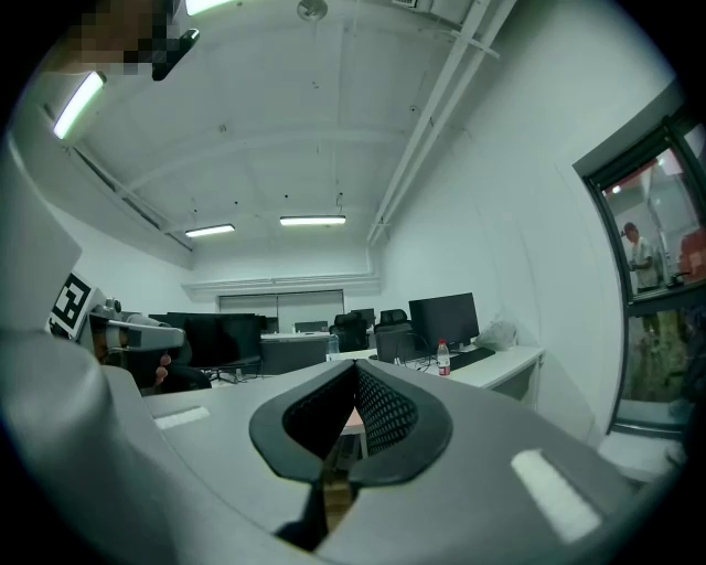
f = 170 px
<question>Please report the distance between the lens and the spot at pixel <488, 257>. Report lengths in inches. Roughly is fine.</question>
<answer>49 inches from the camera.</answer>
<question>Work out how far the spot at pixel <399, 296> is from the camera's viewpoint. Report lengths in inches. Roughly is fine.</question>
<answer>About 129 inches.</answer>
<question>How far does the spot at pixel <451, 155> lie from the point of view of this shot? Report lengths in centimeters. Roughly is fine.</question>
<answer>The spot at pixel <451, 155> sits about 147 centimeters away.</answer>
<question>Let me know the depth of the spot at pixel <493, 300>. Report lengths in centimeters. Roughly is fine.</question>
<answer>120 centimeters from the camera.</answer>
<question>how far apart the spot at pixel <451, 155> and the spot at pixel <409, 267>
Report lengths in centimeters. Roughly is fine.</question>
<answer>182 centimeters or so.</answer>
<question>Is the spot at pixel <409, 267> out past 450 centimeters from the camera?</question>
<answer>Nope</answer>
